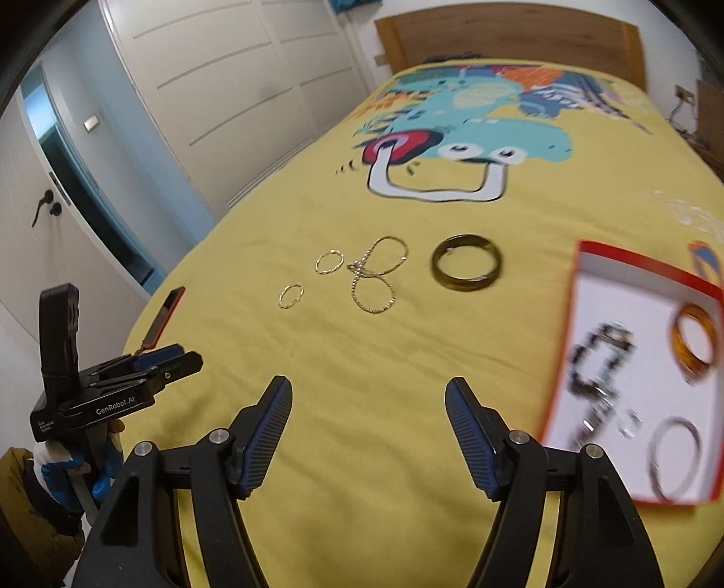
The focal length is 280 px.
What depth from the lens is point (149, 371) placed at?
0.521 ft

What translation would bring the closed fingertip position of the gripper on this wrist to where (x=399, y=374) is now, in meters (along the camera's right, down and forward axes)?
(0.025, 0.020, 0.106)

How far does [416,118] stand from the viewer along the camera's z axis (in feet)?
2.057

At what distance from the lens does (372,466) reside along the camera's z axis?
19.7cm

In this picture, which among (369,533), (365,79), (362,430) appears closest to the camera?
(369,533)

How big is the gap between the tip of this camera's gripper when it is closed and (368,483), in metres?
0.118

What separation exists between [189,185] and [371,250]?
2.937ft

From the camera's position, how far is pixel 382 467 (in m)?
0.193

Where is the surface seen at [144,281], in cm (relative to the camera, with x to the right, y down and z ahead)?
(-221.9, -27.5, 209.2)

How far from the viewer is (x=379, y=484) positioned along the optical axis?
0.186 m

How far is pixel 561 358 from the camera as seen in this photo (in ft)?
0.609

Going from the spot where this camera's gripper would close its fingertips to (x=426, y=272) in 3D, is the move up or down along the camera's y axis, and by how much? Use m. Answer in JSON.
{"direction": "up", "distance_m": 0.075}

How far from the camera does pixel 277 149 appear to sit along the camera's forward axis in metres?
1.087

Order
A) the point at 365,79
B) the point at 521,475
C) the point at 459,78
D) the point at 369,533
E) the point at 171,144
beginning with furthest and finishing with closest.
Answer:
the point at 365,79, the point at 459,78, the point at 171,144, the point at 369,533, the point at 521,475

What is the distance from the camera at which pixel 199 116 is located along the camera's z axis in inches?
28.22

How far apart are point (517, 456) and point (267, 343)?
294 millimetres

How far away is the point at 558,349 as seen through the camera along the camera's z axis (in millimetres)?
191

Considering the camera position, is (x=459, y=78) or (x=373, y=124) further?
(x=459, y=78)

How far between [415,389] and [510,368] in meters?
0.081

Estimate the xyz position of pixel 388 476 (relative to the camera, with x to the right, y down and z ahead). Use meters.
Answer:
(0.015, 0.130, 0.187)

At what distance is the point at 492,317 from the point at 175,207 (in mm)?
1384

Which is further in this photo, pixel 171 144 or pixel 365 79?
pixel 365 79

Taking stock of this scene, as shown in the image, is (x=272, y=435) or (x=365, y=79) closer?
(x=272, y=435)

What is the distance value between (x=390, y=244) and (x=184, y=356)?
257mm

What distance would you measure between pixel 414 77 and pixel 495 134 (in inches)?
36.20

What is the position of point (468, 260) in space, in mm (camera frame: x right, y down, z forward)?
(105, -51, 278)

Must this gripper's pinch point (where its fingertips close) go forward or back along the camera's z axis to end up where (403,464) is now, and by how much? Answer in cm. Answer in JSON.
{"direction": "forward", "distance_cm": 6.0}
